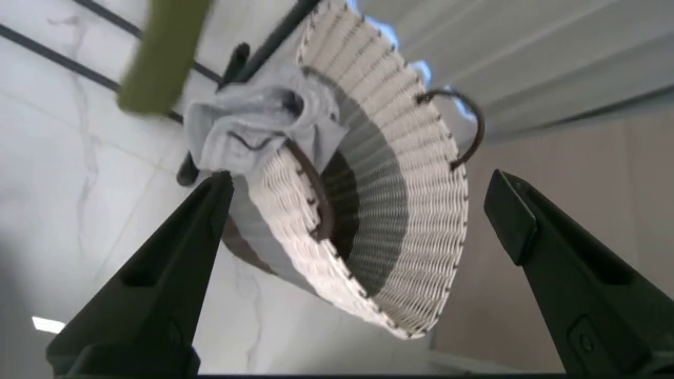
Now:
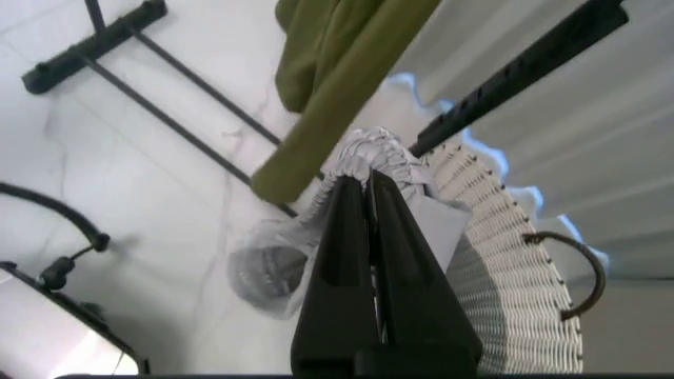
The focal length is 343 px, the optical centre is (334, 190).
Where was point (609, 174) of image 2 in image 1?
[484, 39]
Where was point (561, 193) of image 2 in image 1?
[446, 64]
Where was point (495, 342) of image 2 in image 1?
[398, 205]
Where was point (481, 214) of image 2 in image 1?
[375, 83]
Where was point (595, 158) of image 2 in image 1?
[473, 23]
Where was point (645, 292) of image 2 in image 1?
[510, 143]
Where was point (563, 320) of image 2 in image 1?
[453, 170]
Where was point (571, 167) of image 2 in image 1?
[453, 36]
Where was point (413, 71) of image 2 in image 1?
out of view
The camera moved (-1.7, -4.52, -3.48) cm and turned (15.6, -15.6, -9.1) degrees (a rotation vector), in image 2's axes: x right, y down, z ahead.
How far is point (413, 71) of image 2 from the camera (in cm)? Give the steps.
Same point in image 1: out of view, so can't triangulate
Depth by eye: about 118.4 cm
